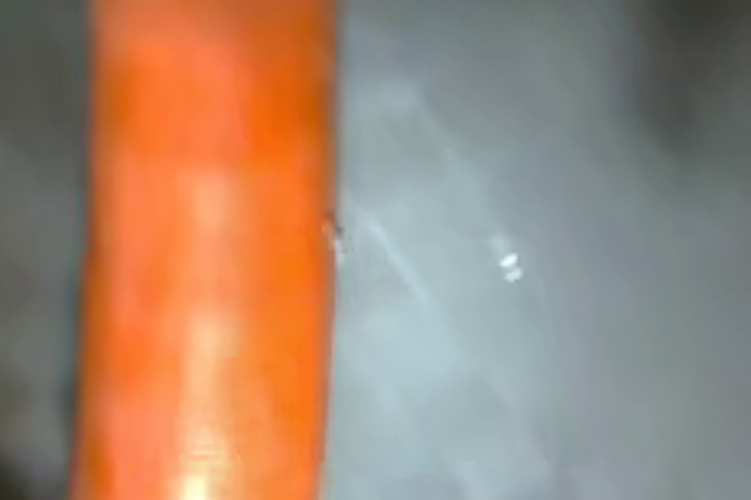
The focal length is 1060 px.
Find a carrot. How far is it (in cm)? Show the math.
Location: (206, 215)
Edge pixels: (91, 207), (325, 220)
Size in pixels = √((325 − 91)² + (220 − 207)²) = 234 px
Physical size ≈ 2.1 cm
Depth = focal length × physical size / size in pixels = 1060 × 2.1 / 234 = 9.5 cm
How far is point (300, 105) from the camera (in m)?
0.090
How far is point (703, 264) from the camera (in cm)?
12.6
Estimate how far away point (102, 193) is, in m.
0.092
